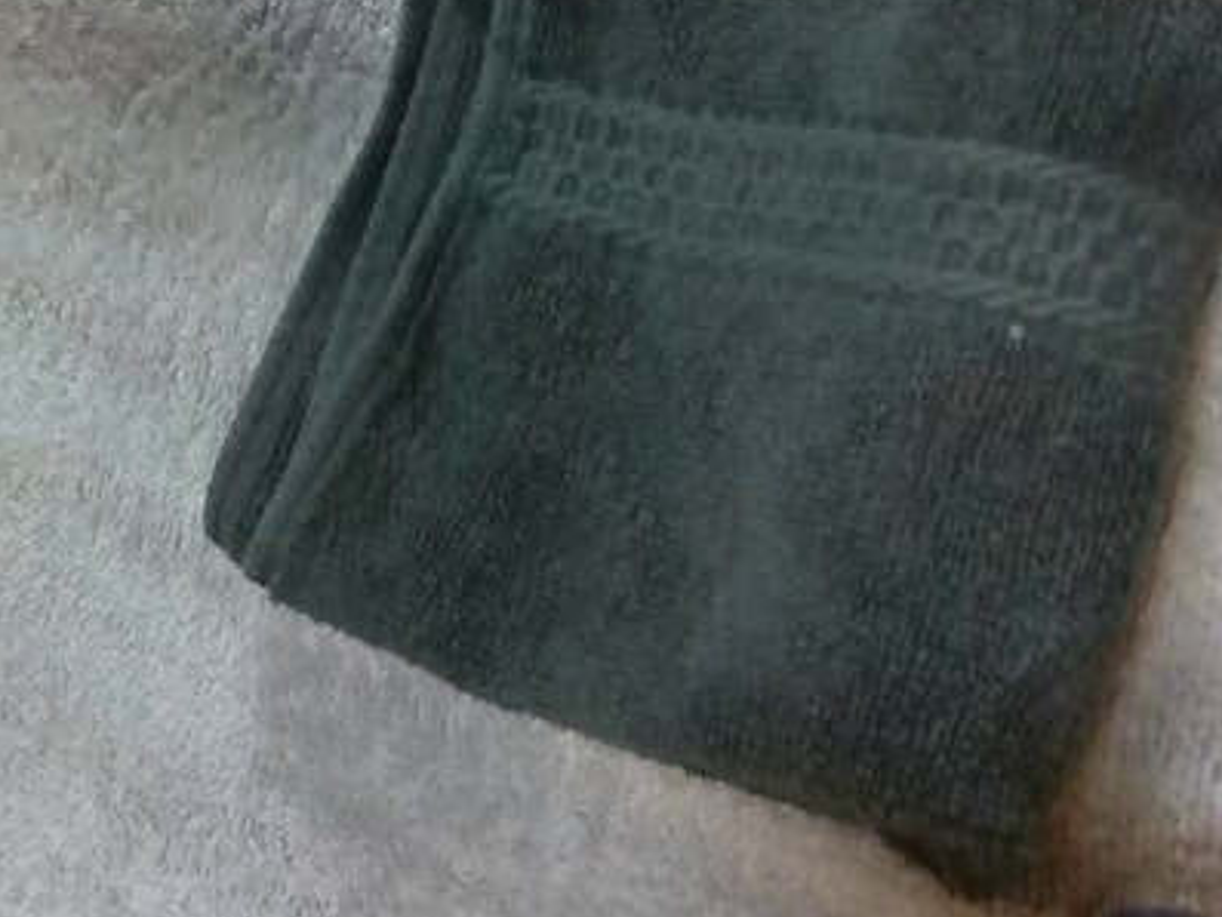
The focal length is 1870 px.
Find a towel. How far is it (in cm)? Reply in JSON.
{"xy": [712, 401], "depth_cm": 31.1}
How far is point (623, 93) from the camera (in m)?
0.334
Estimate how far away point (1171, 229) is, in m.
0.285
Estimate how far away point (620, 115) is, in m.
0.332
